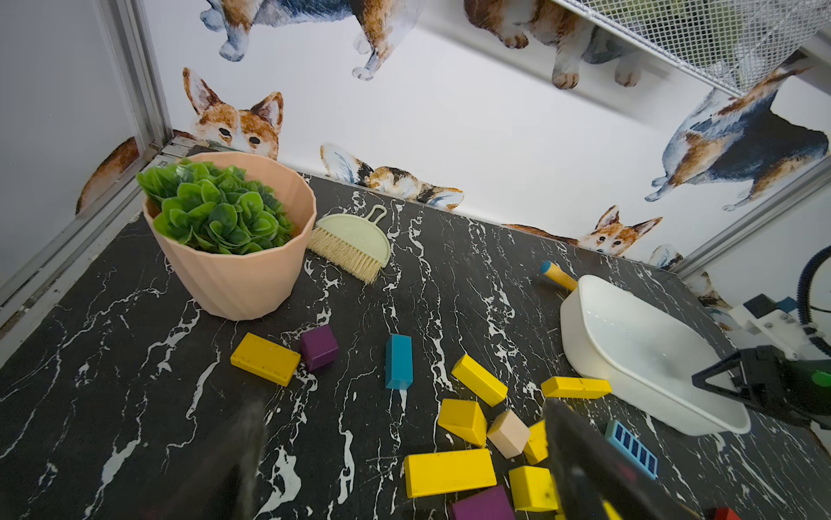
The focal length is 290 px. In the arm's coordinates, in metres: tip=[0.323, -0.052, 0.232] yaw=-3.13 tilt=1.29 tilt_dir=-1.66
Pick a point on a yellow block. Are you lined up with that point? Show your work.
Yellow block: pixel (448, 472)
Where the gripper would land, going straight down: (316, 511)
Offset right in the image ≈ 0.114 m
Offset up in the image ≈ 0.030 m
Image right, in the arm's axes = (cos(yaw), sin(yaw)) = (cos(-3.13), sin(-3.13)) = (-1.000, -0.012)
Image up, in the arm's axes = (-sin(yaw), cos(yaw)) = (0.012, -1.000)
Move = offset right · image right + offset up · image up = 0.114 · (-1.000, -0.012) + 0.030 · (0.012, -1.000) = (-0.114, -0.031) m
Goal = tip + move = (0.323, -0.052) + (-0.114, -0.031) = (0.209, -0.083) m
Distance to move = √((-0.114)² + (-0.031)²) = 0.118 m
Lined up (within 0.02 m)? 0.118 ≥ 0.02, so no
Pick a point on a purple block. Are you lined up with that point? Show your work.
Purple block: pixel (318, 349)
Where the gripper would land, going straight down: (316, 511)
Offset right in the image ≈ -0.028 m
Offset up in the image ≈ 0.116 m
Image right, in the arm's axes = (cos(yaw), sin(yaw)) = (cos(-3.13), sin(-3.13)) = (-1.000, -0.012)
Image up, in the arm's axes = (-sin(yaw), cos(yaw)) = (0.012, -1.000)
Move = offset right · image right + offset up · image up = -0.028 · (-1.000, -0.012) + 0.116 · (0.012, -1.000) = (0.029, -0.116) m
Goal = tip + move = (0.323, -0.052) + (0.029, -0.116) = (0.352, -0.168) m
Distance to move = √(0.029² + (-0.116)²) = 0.120 m
Lined up (within 0.02 m)? 0.120 ≥ 0.02, so no
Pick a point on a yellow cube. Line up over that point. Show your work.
Yellow cube: pixel (532, 482)
Where the gripper would land, going straight down: (316, 511)
Offset right in the image ≈ 0.196 m
Offset up in the image ≈ 0.024 m
Image right, in the arm's axes = (cos(yaw), sin(yaw)) = (cos(-3.13), sin(-3.13)) = (-1.000, -0.012)
Image up, in the arm's axes = (-sin(yaw), cos(yaw)) = (0.012, -1.000)
Move = offset right · image right + offset up · image up = 0.196 · (-1.000, -0.012) + 0.024 · (0.012, -1.000) = (-0.196, -0.026) m
Goal = tip + move = (0.323, -0.052) + (-0.196, -0.026) = (0.127, -0.078) m
Distance to move = √((-0.196)² + (-0.026)²) = 0.198 m
Lined up before the move (within 0.02 m)? 0.198 ≥ 0.02, so no
